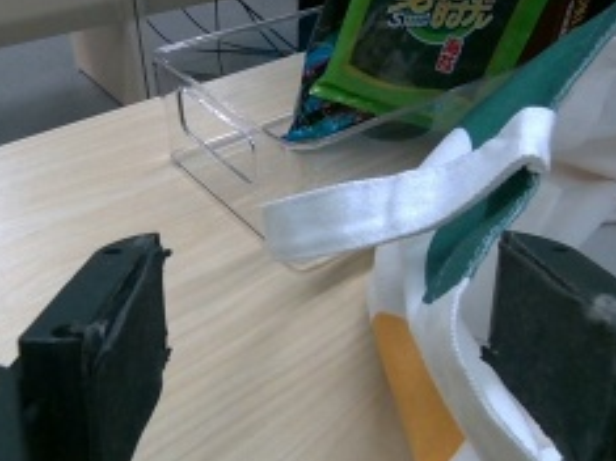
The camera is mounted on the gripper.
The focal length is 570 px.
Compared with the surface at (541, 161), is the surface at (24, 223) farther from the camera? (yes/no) Yes
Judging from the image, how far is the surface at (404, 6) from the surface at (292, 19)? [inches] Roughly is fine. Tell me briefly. Straight line: 4 inches.
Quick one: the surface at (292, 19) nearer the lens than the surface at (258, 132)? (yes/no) No
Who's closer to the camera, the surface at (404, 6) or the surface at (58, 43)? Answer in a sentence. It's the surface at (404, 6).
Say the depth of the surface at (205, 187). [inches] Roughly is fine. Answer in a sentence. Its depth is about 15 inches.
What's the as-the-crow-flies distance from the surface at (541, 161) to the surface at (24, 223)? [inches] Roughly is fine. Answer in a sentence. I'd say 12 inches.
